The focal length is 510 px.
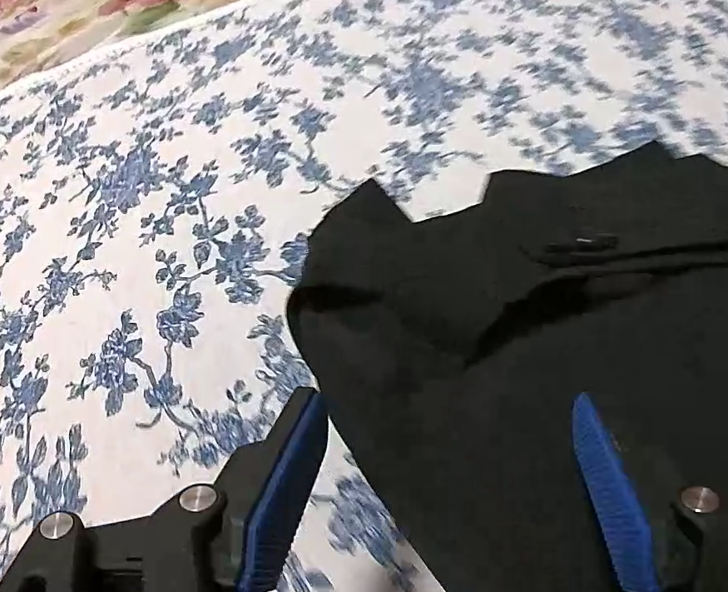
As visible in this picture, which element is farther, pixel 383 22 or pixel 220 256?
pixel 383 22

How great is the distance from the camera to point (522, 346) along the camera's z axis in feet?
0.586

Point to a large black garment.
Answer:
(696,347)

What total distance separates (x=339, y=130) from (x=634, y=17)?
1.051 feet

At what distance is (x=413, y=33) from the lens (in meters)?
0.401

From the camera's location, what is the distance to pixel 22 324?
0.235 m

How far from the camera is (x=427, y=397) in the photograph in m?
0.174

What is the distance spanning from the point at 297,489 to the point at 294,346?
0.391 feet

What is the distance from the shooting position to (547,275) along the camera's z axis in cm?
18.4

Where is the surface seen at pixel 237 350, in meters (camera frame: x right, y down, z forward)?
(-0.054, 0.023, 0.215)

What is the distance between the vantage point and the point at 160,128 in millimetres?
342

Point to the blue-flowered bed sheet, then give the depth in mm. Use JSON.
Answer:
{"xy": [47, 314], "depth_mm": 238}

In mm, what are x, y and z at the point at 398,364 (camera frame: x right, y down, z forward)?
(12, 24, 184)

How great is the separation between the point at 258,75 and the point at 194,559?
1.228 ft

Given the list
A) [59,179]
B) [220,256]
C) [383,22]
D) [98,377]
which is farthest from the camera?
[383,22]

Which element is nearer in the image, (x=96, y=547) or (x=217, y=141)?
(x=96, y=547)

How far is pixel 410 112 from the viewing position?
0.324m

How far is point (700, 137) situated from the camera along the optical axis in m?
0.284

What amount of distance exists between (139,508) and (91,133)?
0.309 meters
